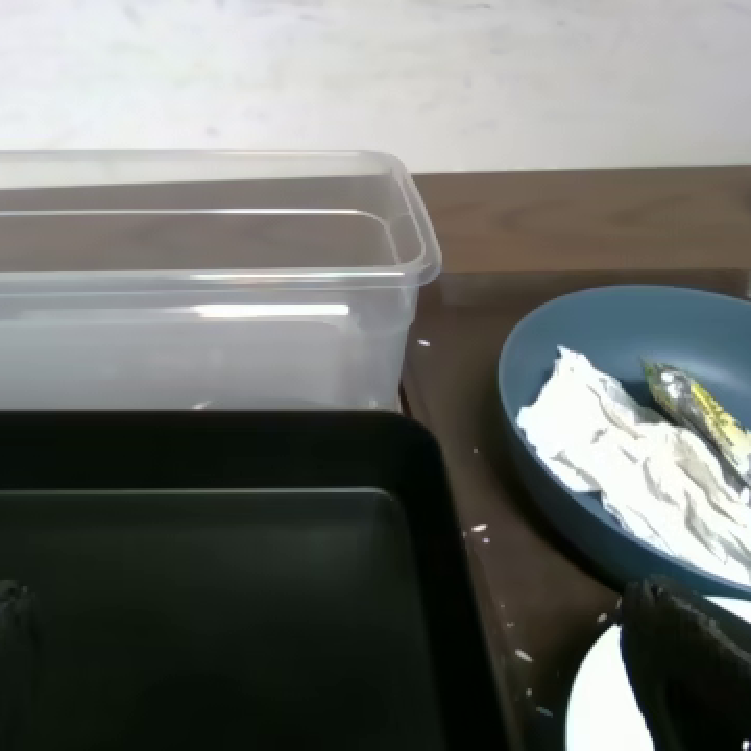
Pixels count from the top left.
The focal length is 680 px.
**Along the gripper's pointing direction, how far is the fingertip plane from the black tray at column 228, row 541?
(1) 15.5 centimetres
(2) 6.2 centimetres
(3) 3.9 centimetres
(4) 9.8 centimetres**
1

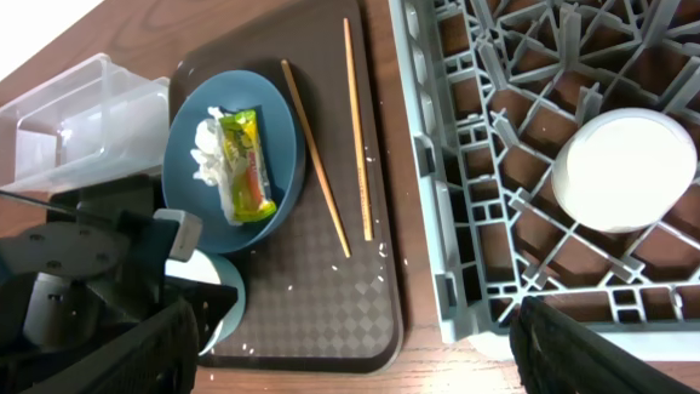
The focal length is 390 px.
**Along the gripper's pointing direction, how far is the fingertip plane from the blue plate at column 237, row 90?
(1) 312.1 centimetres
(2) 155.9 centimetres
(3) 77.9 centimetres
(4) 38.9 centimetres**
4

